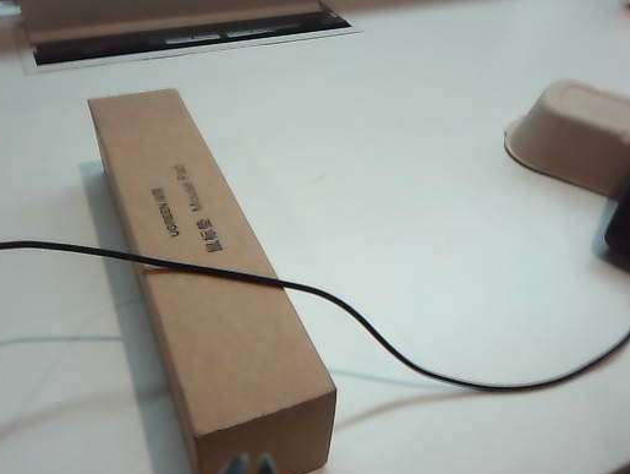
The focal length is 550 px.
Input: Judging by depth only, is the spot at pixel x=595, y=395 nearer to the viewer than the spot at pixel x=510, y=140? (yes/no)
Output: Yes
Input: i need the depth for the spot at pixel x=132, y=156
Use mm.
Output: 363
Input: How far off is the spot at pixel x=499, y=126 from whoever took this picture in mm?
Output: 569
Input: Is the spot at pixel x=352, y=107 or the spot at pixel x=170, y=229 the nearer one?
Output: spot at pixel x=170, y=229
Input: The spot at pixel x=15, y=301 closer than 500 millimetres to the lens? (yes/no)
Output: Yes
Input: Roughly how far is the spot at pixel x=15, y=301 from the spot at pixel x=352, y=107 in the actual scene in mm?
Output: 365
